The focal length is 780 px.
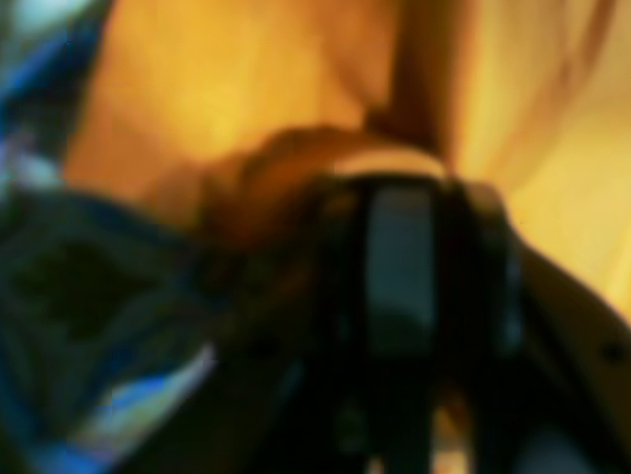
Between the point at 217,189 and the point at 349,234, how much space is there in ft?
0.093

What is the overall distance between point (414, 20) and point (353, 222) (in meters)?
0.039

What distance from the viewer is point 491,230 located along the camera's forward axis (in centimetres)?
9.4

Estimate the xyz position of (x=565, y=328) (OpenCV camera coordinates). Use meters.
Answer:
(0.028, 0.010, 0.084)

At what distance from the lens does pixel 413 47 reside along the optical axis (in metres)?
0.122

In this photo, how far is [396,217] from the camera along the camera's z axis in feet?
0.315

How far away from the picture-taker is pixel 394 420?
0.094 metres

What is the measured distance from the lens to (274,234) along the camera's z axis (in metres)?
0.119

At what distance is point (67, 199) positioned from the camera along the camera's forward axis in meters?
0.123

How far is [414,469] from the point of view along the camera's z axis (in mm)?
97

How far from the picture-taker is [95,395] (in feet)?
0.428

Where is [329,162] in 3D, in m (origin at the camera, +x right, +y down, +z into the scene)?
(0.003, -0.011, 0.120)

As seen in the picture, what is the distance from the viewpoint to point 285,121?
12.0 centimetres

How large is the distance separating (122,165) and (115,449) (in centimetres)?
4.9

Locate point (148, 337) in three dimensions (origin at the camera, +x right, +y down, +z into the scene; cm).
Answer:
(-2.6, 1.6, 13.0)
